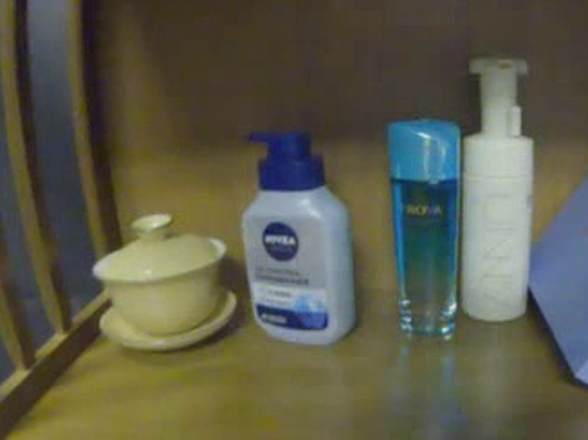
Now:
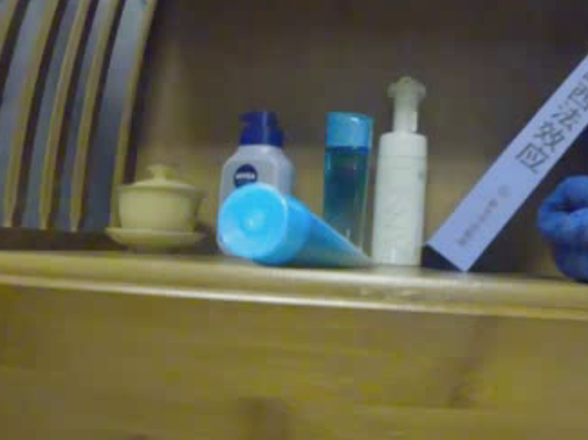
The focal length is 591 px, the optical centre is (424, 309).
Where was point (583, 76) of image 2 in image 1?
out of view
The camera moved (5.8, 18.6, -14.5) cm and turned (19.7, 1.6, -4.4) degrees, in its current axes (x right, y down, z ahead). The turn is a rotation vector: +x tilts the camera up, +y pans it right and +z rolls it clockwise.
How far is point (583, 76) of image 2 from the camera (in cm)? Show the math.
Same point in image 1: out of view, so can't triangulate
Estimated depth ≈ 38.9 cm
